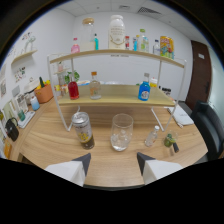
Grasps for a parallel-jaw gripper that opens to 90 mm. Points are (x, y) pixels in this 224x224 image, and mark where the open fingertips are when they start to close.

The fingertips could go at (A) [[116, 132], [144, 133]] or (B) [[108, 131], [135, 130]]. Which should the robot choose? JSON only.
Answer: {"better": "B", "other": "finger_hits_object"}

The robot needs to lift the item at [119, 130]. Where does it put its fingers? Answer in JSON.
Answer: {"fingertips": [[109, 126], [135, 129]]}

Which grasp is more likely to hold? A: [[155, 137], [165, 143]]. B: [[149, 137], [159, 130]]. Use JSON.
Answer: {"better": "B", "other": "finger_hits_object"}

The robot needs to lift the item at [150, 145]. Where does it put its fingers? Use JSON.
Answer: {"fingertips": [[148, 130], [158, 137]]}

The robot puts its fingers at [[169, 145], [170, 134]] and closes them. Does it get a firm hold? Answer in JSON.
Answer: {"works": false, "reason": "blocked"}

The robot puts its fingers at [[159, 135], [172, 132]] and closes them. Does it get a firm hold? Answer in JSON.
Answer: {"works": false, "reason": "slips"}

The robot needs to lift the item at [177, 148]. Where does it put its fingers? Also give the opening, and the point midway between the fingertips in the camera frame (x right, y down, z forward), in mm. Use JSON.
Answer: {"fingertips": [[161, 141], [177, 143]], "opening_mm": 87, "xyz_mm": [250, 130, 299]}

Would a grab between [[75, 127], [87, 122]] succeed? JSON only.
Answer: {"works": false, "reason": "too_narrow"}

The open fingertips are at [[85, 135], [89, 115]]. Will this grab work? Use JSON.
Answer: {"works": false, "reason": "blocked"}

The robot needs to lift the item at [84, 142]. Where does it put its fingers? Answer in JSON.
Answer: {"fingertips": [[71, 128], [91, 121]]}

